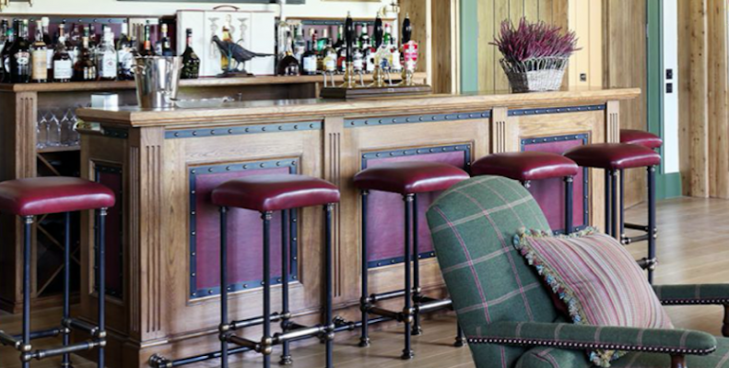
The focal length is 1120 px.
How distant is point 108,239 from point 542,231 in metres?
2.09

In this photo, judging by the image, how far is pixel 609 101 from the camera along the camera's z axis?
234 inches

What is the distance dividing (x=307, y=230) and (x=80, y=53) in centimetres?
182

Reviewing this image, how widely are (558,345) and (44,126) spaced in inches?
140

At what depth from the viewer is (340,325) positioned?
194 inches

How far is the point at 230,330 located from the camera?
4.60 metres

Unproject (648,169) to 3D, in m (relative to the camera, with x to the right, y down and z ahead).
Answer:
(1.38, -0.07, 5.49)

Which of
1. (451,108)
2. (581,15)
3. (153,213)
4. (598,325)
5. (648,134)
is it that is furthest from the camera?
(581,15)

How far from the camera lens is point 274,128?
4.65 m

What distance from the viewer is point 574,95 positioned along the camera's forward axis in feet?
18.4

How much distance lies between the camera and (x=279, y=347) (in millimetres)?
4857

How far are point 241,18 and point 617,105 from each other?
2.21 metres

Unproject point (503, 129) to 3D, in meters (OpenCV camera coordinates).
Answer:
(0.67, -0.26, 5.46)

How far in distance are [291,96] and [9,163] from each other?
75.6 inches

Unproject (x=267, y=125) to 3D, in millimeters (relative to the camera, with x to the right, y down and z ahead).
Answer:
(-398, -239, 4618)

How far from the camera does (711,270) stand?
21.1ft

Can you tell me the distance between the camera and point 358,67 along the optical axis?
6.50 m

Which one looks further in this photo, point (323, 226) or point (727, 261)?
point (727, 261)

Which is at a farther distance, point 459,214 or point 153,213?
point 153,213

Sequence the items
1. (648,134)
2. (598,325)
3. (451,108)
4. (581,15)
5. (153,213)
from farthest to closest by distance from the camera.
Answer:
1. (581,15)
2. (648,134)
3. (451,108)
4. (153,213)
5. (598,325)

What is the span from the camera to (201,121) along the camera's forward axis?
14.3 feet

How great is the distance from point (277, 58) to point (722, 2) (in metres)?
4.45
